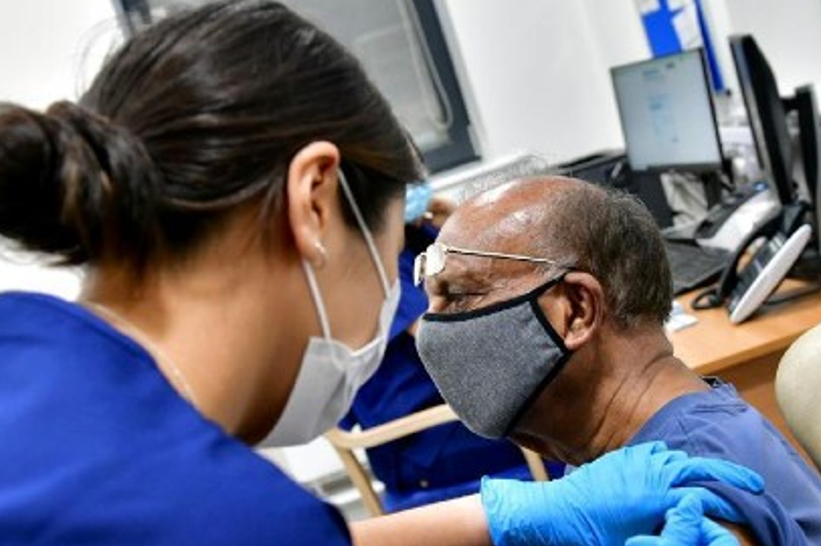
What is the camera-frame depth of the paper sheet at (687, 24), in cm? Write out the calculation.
Opposite edges: (682, 7), (692, 48)
True span across the line of sight: about 13.2 cm
Span in the image = sqrt((692 - 682)^2 + (48 - 7)^2) = 42 px
Focal length: about 1040 px
Depth = focal length * true span / span in the image = 1040 * 13.2 / 42 = 326.9 cm
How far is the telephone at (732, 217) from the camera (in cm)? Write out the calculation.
Opposite edges: (701, 246), (768, 183)
True span across the line of sight: about 24.3 cm
Span in the image = sqrt((768 - 701)^2 + (246 - 183)^2) = 92 px
Depth = focal length * true span / span in the image = 1040 * 24.3 / 92 = 274.7 cm
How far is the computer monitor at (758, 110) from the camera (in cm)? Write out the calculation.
Opposite edges: (746, 34), (787, 205)
True span across the line of sight: about 41.4 cm
Span in the image = sqrt((787 - 746)^2 + (205 - 34)^2) = 176 px
Depth = focal length * true span / span in the image = 1040 * 41.4 / 176 = 244.6 cm
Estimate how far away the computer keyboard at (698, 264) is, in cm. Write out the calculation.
Opposite edges: (667, 255), (732, 255)
True span across the line of sight: about 16.4 cm
Span in the image = 732 - 667 = 65 px
Depth = focal length * true span / span in the image = 1040 * 16.4 / 65 = 262.4 cm
